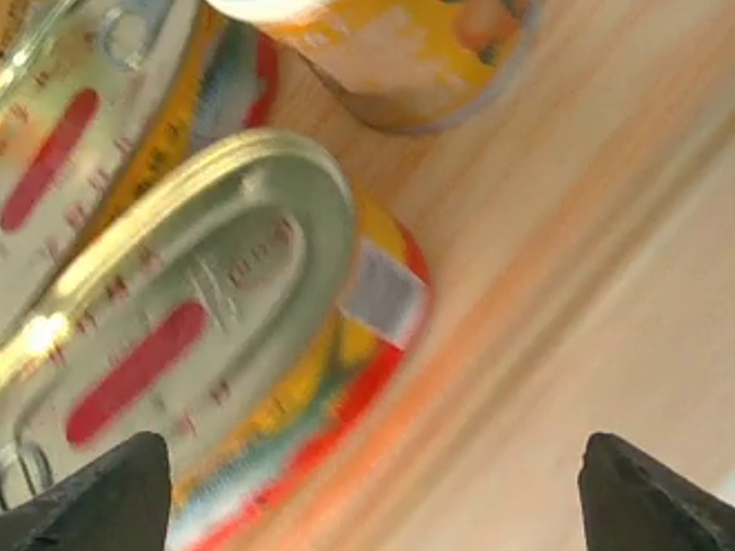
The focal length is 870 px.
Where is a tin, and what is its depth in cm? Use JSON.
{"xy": [240, 316], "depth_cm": 20.5}
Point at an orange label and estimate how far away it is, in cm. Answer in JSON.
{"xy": [425, 34], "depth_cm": 20.1}
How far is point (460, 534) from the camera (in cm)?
25.0
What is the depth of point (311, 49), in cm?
20.0
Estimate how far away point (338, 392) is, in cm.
21.1
